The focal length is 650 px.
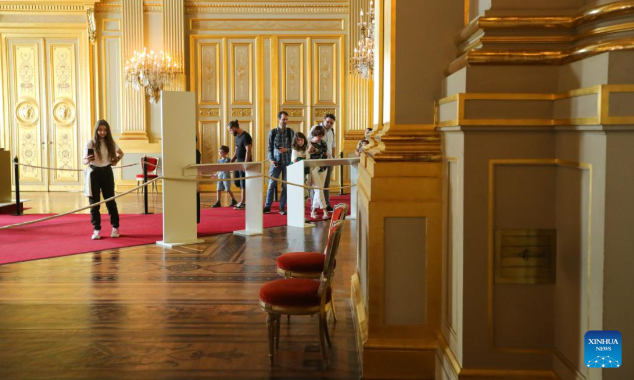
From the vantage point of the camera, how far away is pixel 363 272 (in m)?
3.74

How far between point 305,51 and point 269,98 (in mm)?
1262

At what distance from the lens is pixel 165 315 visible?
436cm

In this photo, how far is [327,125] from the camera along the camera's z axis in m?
10.4

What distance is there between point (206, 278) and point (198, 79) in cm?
895

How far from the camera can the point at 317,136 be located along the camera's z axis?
9625 millimetres

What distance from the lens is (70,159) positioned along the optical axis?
552 inches

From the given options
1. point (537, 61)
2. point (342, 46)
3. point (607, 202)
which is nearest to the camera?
point (607, 202)

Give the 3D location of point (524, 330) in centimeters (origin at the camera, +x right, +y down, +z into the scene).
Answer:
(82, 56, 256)

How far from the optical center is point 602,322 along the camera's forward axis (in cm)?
211

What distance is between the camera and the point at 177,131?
6941 millimetres

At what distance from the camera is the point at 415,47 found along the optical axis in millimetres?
3076

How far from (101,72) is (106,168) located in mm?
7029

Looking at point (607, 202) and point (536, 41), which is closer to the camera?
point (607, 202)

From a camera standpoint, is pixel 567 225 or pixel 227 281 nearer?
pixel 567 225

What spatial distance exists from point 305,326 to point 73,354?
1379 millimetres

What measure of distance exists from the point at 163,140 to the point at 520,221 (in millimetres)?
4979

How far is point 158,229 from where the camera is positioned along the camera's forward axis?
333 inches

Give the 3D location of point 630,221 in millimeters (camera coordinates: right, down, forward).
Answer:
(1005, 101, 2070)

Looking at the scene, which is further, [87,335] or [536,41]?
[87,335]

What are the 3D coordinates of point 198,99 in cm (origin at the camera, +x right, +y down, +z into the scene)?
(-252, -193, 1378)

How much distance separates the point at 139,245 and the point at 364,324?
4.51m

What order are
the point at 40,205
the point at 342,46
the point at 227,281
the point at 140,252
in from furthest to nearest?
the point at 342,46, the point at 40,205, the point at 140,252, the point at 227,281
